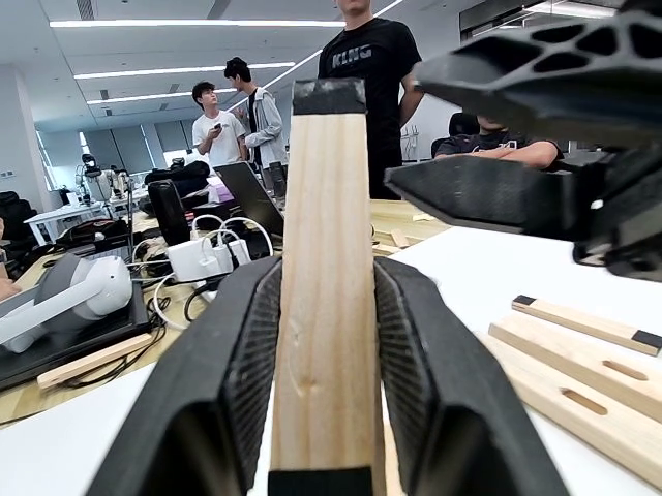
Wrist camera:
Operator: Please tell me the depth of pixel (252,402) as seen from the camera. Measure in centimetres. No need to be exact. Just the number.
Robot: 6
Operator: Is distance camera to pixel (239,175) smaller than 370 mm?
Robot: No.
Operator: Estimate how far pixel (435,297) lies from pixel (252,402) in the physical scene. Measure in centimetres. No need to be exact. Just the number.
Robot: 5
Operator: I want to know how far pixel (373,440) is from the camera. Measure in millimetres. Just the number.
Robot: 76
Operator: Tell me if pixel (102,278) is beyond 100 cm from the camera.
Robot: No.
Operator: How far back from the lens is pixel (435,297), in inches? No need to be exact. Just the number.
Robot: 3
